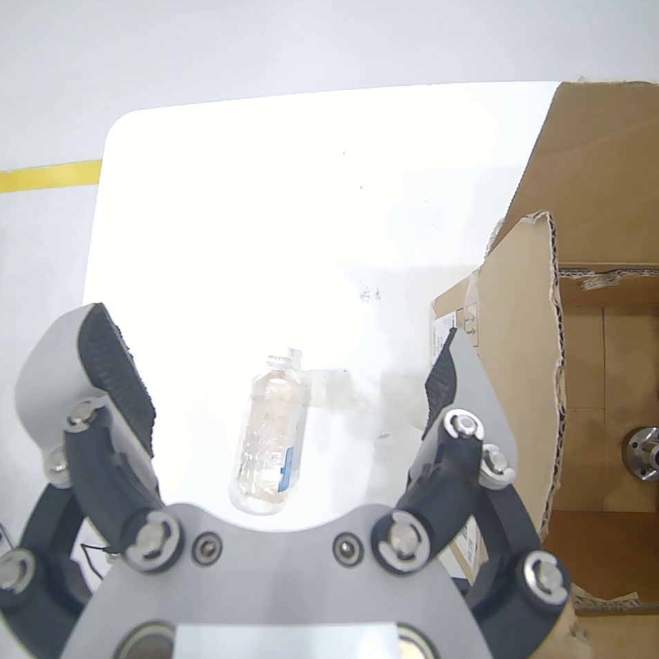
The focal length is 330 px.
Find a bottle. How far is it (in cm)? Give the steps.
Position in the image: (267, 448)
Edge pixels: (254, 514), (290, 348)
Size in pixels = sqrt((290 - 254)^2 + (514 - 348)^2) = 170 px
Real size ≈ 20.9 cm
Depth = focal length * real size / size in pixels = 330 * 20.9 / 170 = 40.6 cm
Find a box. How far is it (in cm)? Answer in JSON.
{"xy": [596, 313], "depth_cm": 34.9}
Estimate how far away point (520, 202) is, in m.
0.19
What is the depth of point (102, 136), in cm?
124.5
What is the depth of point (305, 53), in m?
1.12
